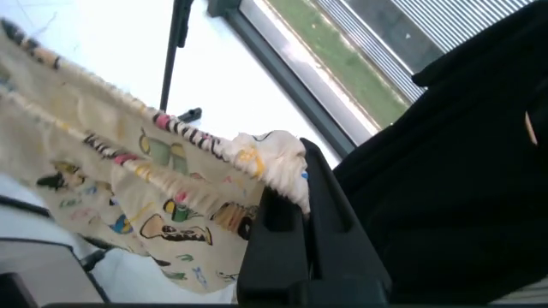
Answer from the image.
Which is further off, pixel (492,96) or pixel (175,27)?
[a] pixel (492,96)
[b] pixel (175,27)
[b]

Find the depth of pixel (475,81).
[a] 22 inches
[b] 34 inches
[a]

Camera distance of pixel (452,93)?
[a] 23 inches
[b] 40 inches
[a]

